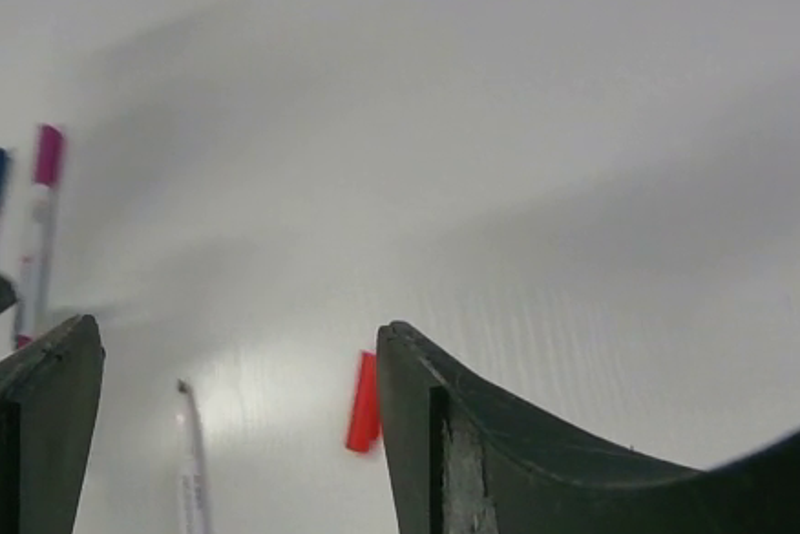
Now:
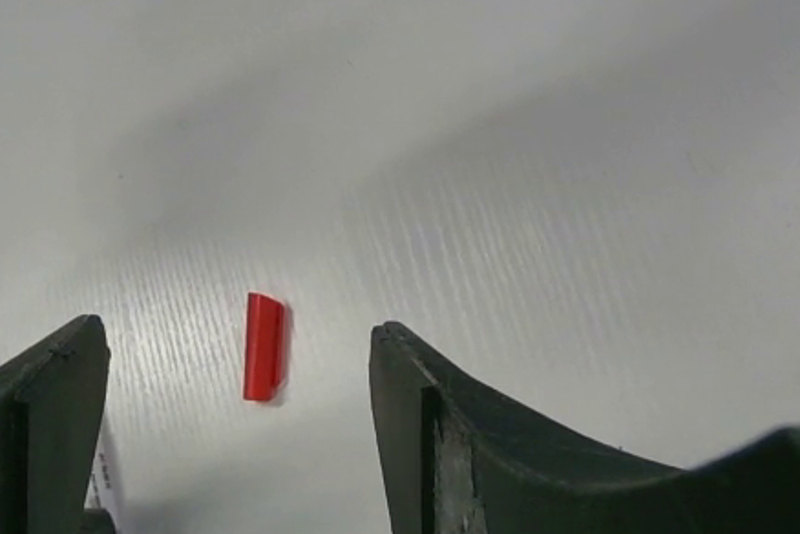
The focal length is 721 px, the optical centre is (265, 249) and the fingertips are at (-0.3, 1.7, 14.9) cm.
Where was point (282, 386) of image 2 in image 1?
[379, 439]
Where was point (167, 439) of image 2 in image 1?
[265, 478]
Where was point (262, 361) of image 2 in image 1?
[365, 414]
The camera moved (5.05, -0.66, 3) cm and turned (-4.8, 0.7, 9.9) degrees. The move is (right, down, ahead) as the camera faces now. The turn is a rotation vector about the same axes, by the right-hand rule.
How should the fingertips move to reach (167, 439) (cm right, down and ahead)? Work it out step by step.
Same point in image 1: (265, 478)
Lens distortion: small
With the camera's turn undone = (265, 478) rotated by (4.8, -0.7, -9.9) degrees = (290, 411)
Disparity in x = 290 - 167 = 123 px
Pixels from centre = 290 - 265 = 25 px
Depth = (focal length * move right - pixels from centre * move ahead) / disparity = (721 * 5.05 - 25 * 3) / 123 = (3641.05 - 75) / 123 = 3566.05 / 123 = 29.0 cm
Right of the camera = (x - centre x) * depth / focal length = (167 - 265) * 29.0 / 721 = -3.9 cm
Down from the camera = (y - centre y) * depth / focal length = (439 - 249) * 29.0 / 721 = 7.6 cm
Offset = (right, down, depth) - fingertips = (-3.9, 7.6, 29.0) - (-0.3, 1.7, 14.9) = (-3.6, 5.9, 14.1) cm
Between the fingers? no
